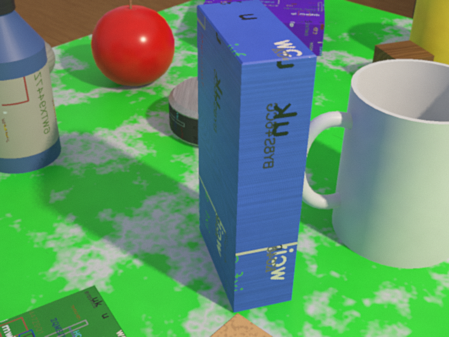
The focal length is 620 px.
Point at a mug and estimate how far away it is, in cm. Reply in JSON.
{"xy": [392, 164], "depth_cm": 37.9}
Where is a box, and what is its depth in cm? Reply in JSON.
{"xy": [252, 147], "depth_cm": 31.7}
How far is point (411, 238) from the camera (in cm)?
40.3
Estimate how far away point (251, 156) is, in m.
0.320
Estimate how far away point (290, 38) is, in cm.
31.6
